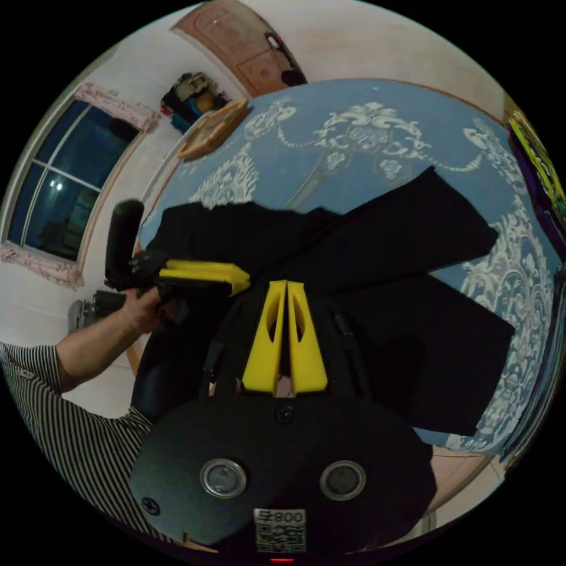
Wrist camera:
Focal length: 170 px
I'd like the distance from the camera to pixel [346, 282]. No need to be exact.
=> About 12in
Could you figure out which of pixel [395, 273] and pixel [387, 168] is farther away?
=> Pixel [387, 168]
distance from camera to pixel [216, 242]? No need to be exact.
=> About 19in
Depth estimate for pixel [295, 227], please. No need to be exact.
=> About 15in
Check: pixel [377, 269] nearer than 30in to camera? True or false?
=> True
